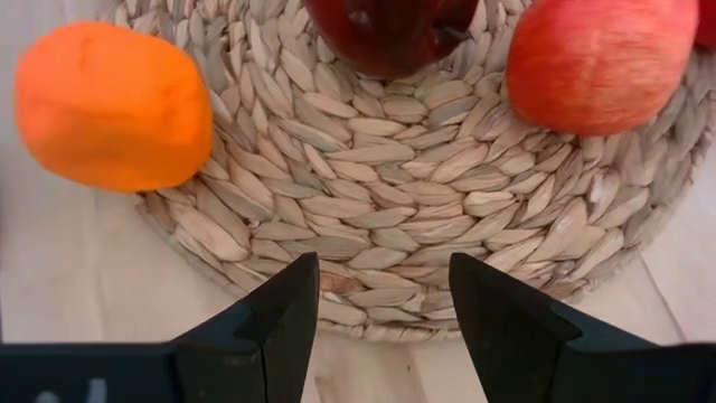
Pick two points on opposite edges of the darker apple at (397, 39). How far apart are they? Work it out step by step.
True size ≈ 6.8 cm
Edge pixels: (323, 39), (465, 39)
Size in the image = 465 − 323 = 142 px
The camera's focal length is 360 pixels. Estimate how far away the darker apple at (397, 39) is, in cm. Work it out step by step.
Distance from the camera = focal length × true size ÷ size in the image = 360 × 6.8 ÷ 142 = 17.2 cm
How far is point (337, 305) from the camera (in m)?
0.176
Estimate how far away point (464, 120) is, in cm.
20.2
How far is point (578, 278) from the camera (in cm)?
17.8
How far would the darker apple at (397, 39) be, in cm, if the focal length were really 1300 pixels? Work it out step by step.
Distance from the camera = focal length × true size ÷ size in the image = 1300 × 6.8 ÷ 142 = 62.3 cm
